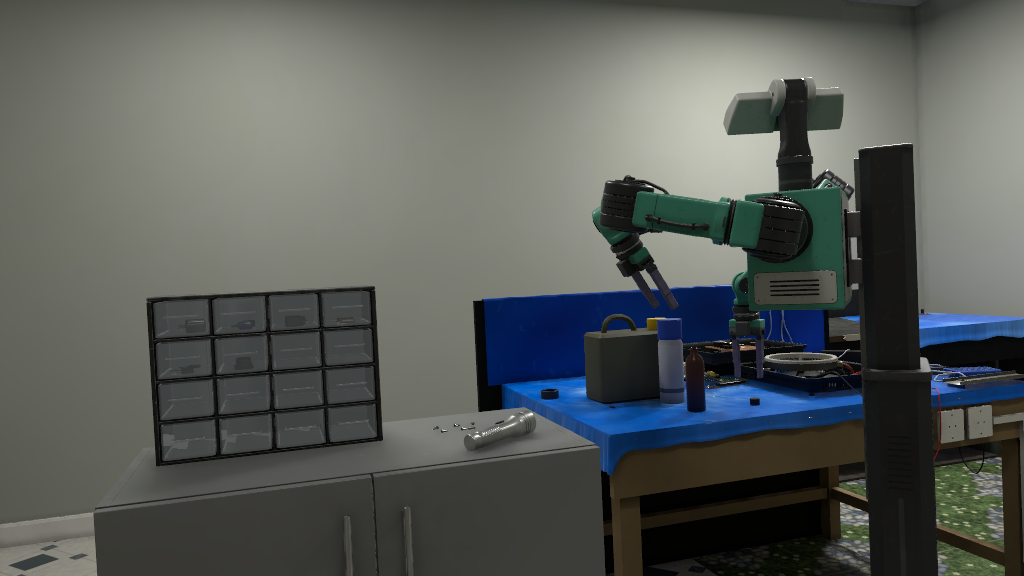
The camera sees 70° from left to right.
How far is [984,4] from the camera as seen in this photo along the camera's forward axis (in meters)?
4.151

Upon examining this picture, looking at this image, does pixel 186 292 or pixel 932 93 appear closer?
pixel 186 292

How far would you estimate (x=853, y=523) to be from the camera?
2941mm

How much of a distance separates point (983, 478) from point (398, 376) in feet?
9.207

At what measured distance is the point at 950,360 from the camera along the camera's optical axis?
3659mm

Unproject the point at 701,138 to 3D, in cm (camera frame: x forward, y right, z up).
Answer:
(414.1, 106.6, 84.1)

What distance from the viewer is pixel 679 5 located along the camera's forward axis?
13.417 feet

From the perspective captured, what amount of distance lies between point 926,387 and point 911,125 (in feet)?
13.088

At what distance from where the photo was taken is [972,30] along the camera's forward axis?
166.51 inches

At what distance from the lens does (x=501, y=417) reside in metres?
1.594

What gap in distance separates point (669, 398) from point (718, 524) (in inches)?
39.43

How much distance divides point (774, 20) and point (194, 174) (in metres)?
3.283

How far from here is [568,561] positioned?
1284 millimetres

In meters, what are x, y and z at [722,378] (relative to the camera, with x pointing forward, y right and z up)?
(2.330, 0.667, -0.287)

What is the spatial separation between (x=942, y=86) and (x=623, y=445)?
3.960 m

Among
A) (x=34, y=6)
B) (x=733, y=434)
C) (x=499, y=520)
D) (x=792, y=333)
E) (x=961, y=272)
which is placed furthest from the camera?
(x=961, y=272)

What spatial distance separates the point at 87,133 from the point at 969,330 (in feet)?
13.904

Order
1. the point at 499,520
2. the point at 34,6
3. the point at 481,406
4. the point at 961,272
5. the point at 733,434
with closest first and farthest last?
the point at 499,520
the point at 733,434
the point at 481,406
the point at 34,6
the point at 961,272

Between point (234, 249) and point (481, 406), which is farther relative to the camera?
point (234, 249)

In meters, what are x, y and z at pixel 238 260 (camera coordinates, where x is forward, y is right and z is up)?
(3.403, -1.265, 0.127)

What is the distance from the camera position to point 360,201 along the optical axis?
3.569 meters

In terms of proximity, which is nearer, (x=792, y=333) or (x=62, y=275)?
(x=792, y=333)

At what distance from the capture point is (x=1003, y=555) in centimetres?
211.6
